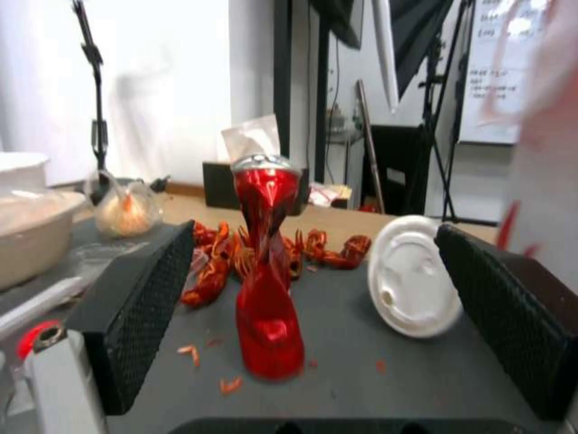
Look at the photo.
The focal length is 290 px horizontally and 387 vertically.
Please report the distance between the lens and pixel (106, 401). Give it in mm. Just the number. 75
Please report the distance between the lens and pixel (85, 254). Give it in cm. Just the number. 41.7
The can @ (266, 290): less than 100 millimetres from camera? no
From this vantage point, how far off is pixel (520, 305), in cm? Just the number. 7.9
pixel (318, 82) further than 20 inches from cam yes
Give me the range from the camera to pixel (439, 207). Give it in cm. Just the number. 231.5
